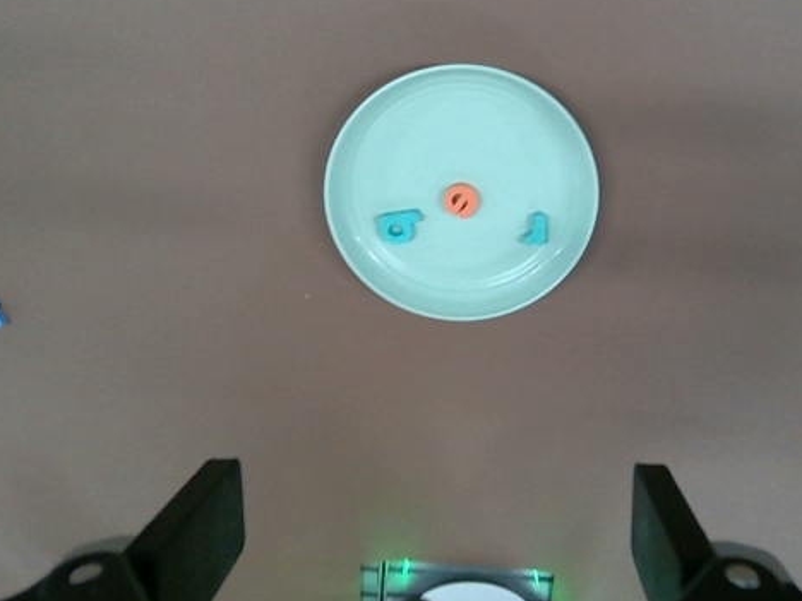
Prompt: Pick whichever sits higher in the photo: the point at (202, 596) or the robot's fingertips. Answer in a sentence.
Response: The robot's fingertips are higher in the photo.

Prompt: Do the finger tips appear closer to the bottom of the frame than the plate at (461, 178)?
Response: Yes.

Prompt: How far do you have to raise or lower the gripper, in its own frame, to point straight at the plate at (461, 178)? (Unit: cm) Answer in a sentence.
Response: It's 6.4 centimeters up.

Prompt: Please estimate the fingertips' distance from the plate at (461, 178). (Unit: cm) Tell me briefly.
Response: 34.8 centimeters away.

